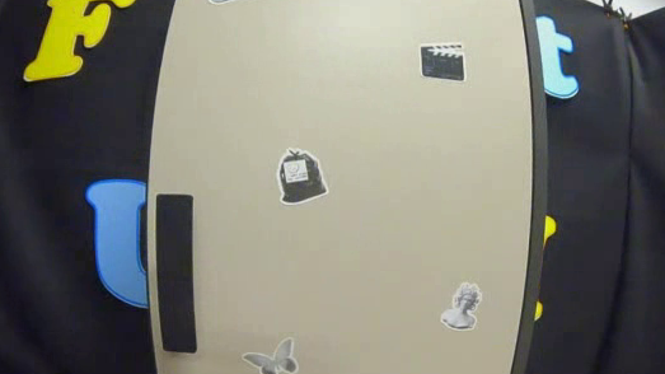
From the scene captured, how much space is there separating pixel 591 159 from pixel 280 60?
98.4 centimetres

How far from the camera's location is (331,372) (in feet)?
0.987

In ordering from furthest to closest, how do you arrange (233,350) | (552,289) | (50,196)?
1. (552,289)
2. (50,196)
3. (233,350)

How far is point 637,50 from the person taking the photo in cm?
97.7

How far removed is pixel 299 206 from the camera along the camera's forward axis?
12.00 inches

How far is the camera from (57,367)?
71.5 cm

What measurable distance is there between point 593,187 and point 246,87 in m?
1.005

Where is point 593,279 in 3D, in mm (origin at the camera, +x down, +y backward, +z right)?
(266, -946, 707)

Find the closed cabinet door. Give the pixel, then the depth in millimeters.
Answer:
(346,233), 308 millimeters

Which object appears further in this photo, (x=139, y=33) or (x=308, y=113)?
(x=139, y=33)

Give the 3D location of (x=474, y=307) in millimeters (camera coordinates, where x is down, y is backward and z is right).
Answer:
(113, -320, 119)

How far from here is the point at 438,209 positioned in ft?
1.047

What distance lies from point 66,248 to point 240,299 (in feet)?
2.219

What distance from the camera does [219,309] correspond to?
0.292 meters

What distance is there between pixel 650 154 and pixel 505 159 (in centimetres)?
94.3

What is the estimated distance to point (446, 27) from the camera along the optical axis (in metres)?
0.328

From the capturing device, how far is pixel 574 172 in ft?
3.146

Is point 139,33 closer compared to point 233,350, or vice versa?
point 233,350
